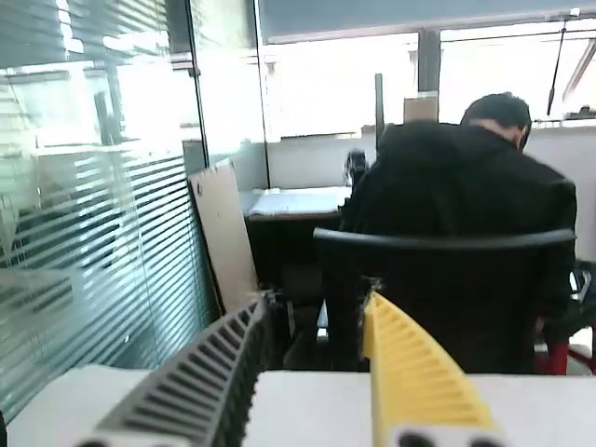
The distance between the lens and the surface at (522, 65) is 2.109 m.
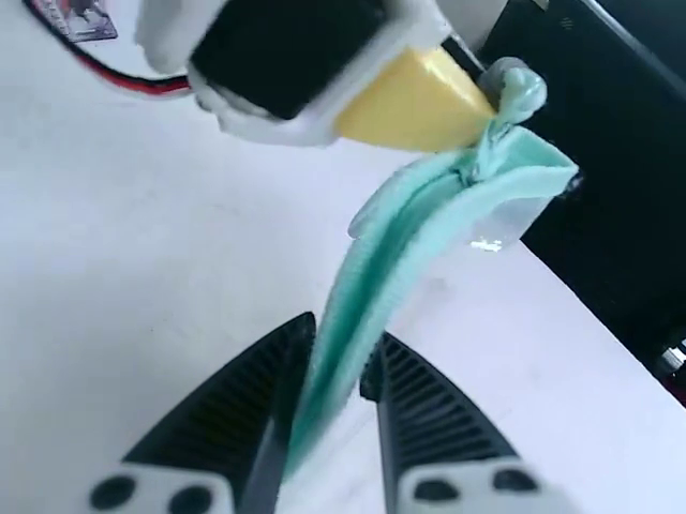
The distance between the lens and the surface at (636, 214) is 0.619 m.
